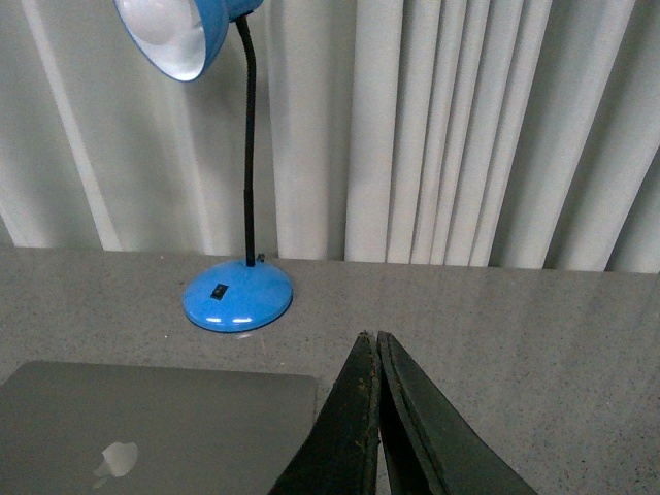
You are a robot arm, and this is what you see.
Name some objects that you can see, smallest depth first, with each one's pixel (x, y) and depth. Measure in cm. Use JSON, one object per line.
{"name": "blue desk lamp", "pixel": [182, 38], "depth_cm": 34.4}
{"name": "gray laptop", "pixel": [66, 429], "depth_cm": 35.6}
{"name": "white curtain", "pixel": [512, 133], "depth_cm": 49.4}

